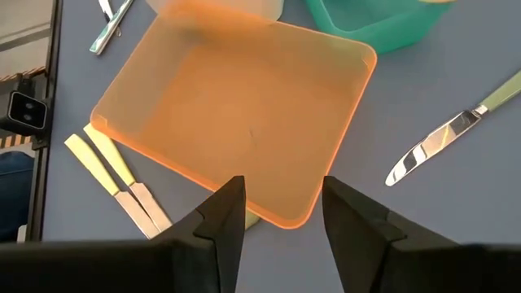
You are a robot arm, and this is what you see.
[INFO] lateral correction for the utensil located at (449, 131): right
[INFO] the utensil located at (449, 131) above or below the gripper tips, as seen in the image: above
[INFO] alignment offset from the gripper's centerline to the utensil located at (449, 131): 7 inches to the right, then 1 inch down
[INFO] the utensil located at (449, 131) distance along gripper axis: 6 inches
